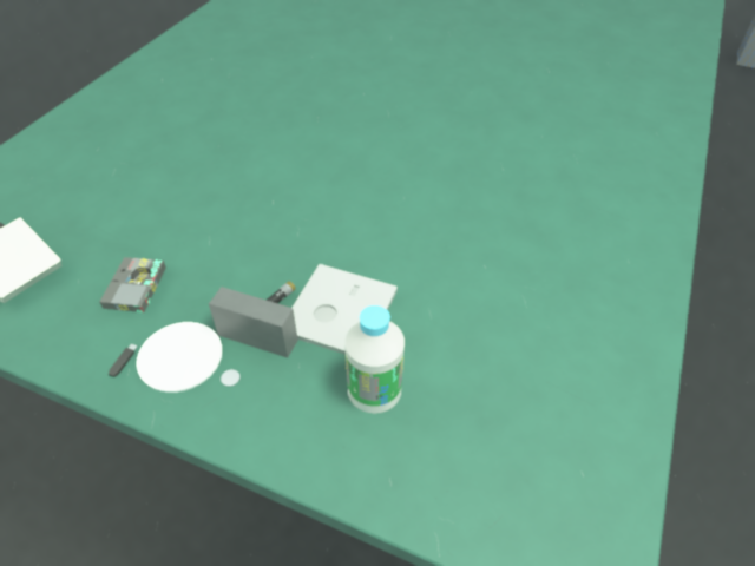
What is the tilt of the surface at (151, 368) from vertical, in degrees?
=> 90
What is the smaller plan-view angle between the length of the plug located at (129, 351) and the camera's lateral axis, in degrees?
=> 71
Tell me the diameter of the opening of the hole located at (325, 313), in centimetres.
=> 3.0
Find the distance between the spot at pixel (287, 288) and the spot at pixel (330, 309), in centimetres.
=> 6.4
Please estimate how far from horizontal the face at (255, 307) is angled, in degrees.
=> 0
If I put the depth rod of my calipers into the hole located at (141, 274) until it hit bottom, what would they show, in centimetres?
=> 1.3
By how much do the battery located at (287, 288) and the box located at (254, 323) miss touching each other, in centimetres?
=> 2.4
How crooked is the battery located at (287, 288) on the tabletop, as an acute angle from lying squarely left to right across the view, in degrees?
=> 51
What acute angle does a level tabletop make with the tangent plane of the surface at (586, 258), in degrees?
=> 0
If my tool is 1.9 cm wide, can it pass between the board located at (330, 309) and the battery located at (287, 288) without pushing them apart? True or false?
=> false
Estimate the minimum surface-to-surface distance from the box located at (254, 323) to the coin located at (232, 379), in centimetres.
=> 3.8
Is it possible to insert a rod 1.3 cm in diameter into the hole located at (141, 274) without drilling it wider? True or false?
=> true
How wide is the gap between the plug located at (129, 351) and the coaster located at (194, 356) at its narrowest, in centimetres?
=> 0.7
